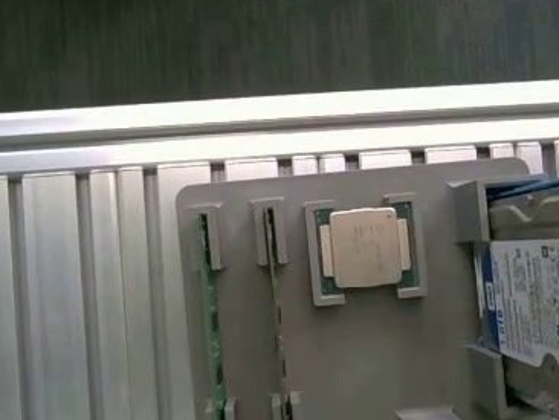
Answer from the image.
**Can the camera see the holder right now? Reply YES or NO.**
YES

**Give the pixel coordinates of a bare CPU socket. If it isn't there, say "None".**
None

**Camera distance of the ram at column 214, row 336 in cm? Tell me briefly. If it isn't there, say "None".**
33.0 centimetres from the camera.

